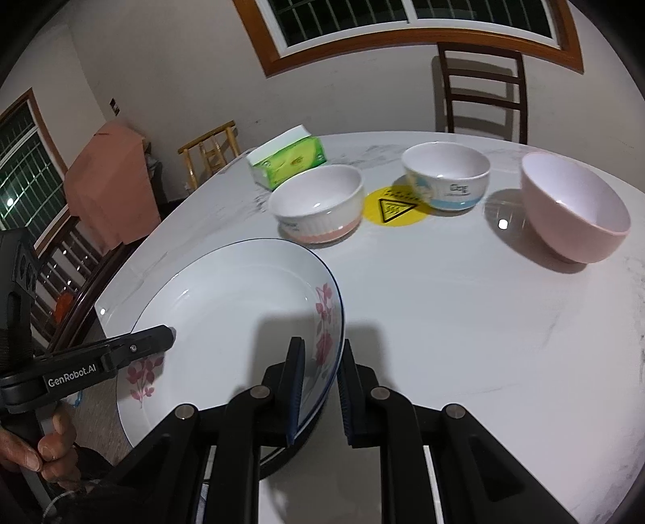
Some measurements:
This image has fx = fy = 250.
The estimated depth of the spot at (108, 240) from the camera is 1.60 meters.
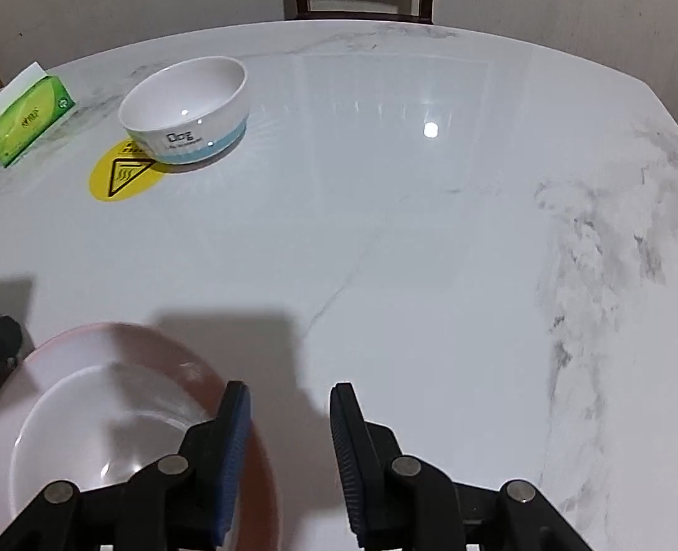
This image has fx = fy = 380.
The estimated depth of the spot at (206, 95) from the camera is 0.32 meters.
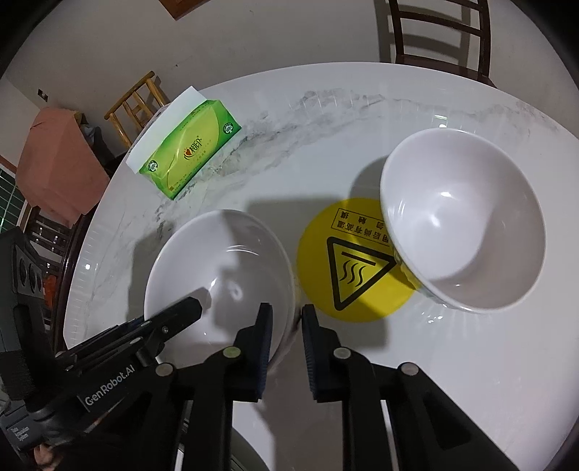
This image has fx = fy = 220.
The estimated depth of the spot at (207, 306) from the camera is 0.17 meters.
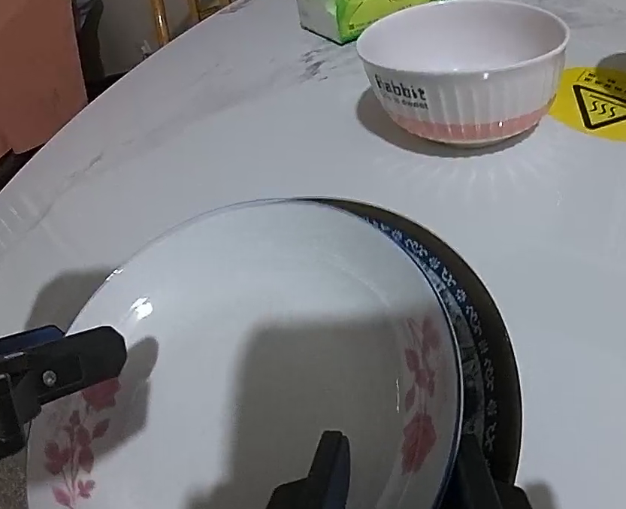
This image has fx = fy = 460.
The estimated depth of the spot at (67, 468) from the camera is 0.16 meters.
